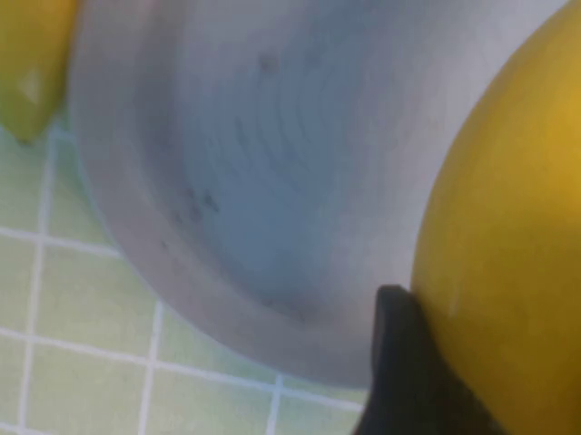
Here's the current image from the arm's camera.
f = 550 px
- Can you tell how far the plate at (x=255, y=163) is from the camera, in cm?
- 19.3 cm
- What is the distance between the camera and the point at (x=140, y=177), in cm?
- 19.2 cm
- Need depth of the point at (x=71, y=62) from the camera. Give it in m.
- 0.177 m
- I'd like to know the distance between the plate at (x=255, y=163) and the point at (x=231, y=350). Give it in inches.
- 2.6 in
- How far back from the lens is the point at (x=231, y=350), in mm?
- 195 mm
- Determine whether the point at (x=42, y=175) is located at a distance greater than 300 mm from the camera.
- Nope
